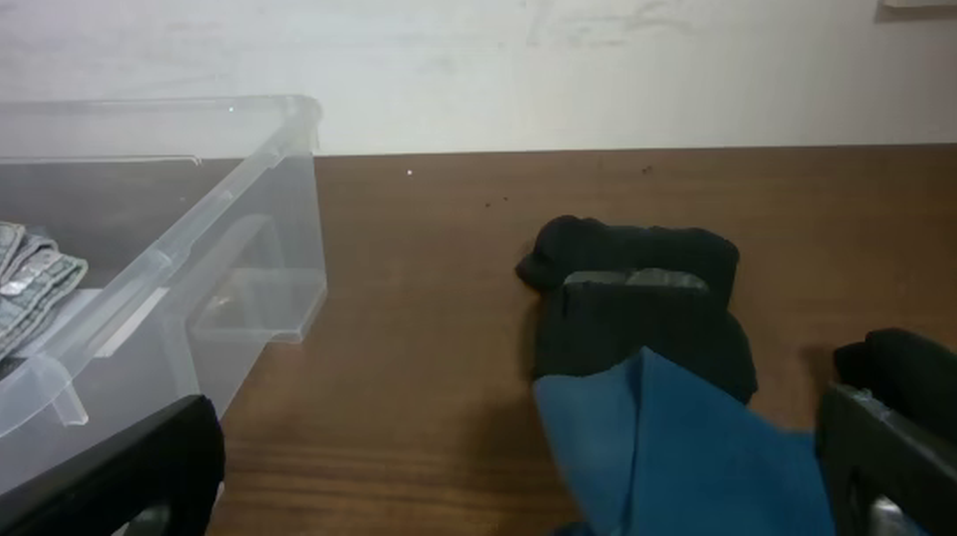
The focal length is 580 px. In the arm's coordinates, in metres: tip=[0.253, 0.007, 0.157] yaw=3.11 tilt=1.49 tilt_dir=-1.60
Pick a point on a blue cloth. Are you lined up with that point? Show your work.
Blue cloth: pixel (680, 466)
Where the gripper would land if lowered vertically: below the image
Gap right in the image ≈ 0.062 m
Gap up in the image ≈ 0.065 m
Image right, in the arm's axes = (cos(yaw), sin(yaw)) = (cos(3.11), sin(3.11)) = (-1.000, 0.032)
Image up, in the arm's axes = (-sin(yaw), cos(yaw)) = (-0.032, -1.000)
Move = gap right × image right + gap up × image up = 0.062 × (-1.000, 0.032) + 0.065 × (-0.032, -1.000) = (-0.064, -0.063) m
New position = tip + move = (0.253, 0.007) + (-0.064, -0.063) = (0.189, -0.056) m
Length of the move = √((-0.064)² + (-0.063)²) = 0.090 m
Lined up (within 0.02 m)? 0.090 ≥ 0.02, so no
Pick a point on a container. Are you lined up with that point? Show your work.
Container: pixel (166, 186)
Where the gripper would land if lowered vertically: below the image
Gap right in the image ≈ -0.240 m
Gap up in the image ≈ 0.303 m
Image right, in the arm's axes = (cos(yaw), sin(yaw)) = (cos(3.11), sin(3.11)) = (-1.000, 0.032)
Image up, in the arm's axes = (-sin(yaw), cos(yaw)) = (-0.032, -1.000)
Move = gap right × image right + gap up × image up = -0.240 × (-1.000, 0.032) + 0.303 × (-0.032, -1.000) = (0.230, -0.311) m
New position = tip + move = (0.253, 0.007) + (0.230, -0.311) = (0.483, -0.304) m
Length of the move = √(0.230² + (-0.311)²) = 0.387 m
Lined up (within 0.02 m)? 0.387 ≥ 0.02, so no
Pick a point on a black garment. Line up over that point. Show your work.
Black garment: pixel (581, 245)
Where the gripper would land if lowered vertically: below the image
Gap right in the image ≈ 0.056 m
Gap up in the image ≈ 0.276 m
Image right, in the arm's axes = (cos(yaw), sin(yaw)) = (cos(3.11), sin(3.11)) = (-1.000, 0.032)
Image up, in the arm's axes = (-sin(yaw), cos(yaw)) = (-0.032, -1.000)
Move = gap right × image right + gap up × image up = 0.056 × (-1.000, 0.032) + 0.276 × (-0.032, -1.000) = (-0.065, -0.274) m
New position = tip + move = (0.253, 0.007) + (-0.065, -0.274) = (0.188, -0.267) m
Length of the move = √((-0.065)² + (-0.274)²) = 0.282 m
Lined up before moving (within 0.02 m)? 0.282 ≥ 0.02, so no
